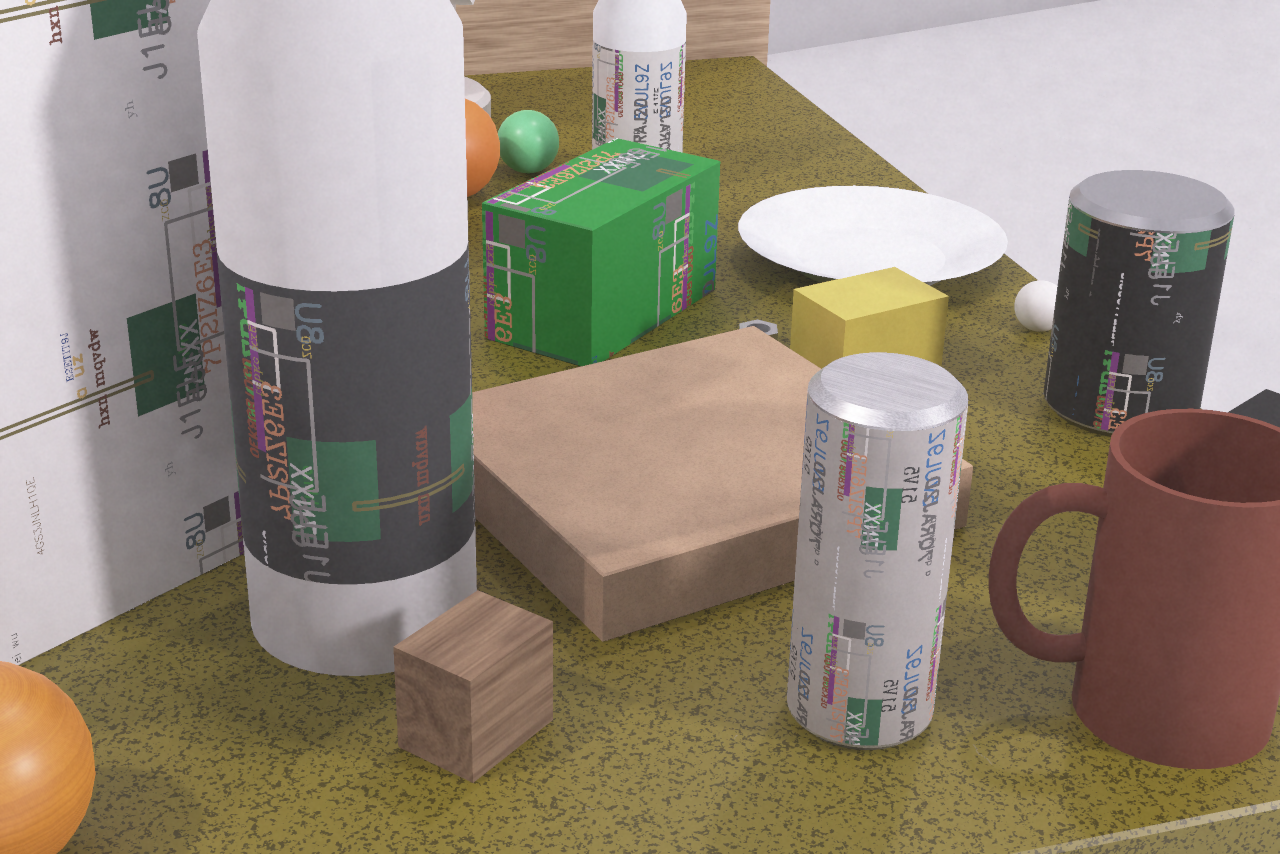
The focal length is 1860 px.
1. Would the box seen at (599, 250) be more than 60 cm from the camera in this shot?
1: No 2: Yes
2
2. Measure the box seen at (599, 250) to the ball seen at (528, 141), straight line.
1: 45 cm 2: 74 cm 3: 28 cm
3
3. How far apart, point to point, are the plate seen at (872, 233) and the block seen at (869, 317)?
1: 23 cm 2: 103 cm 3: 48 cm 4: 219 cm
1
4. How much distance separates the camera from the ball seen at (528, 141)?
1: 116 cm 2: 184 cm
1
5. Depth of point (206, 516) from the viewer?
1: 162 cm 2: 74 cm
2
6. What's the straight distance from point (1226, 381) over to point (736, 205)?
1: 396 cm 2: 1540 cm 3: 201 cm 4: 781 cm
3
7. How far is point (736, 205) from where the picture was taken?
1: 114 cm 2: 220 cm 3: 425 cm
1
